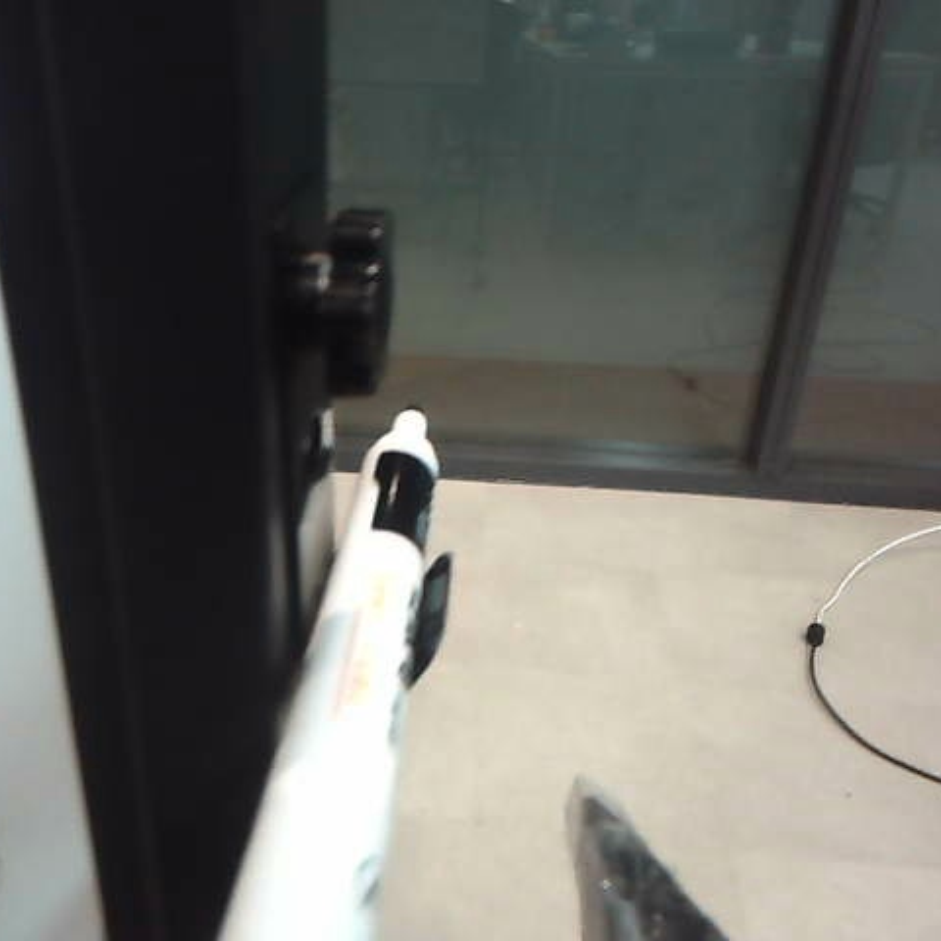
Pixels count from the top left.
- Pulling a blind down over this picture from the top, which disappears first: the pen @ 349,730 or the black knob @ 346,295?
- The black knob.
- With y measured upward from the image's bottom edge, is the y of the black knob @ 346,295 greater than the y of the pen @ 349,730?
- Yes.
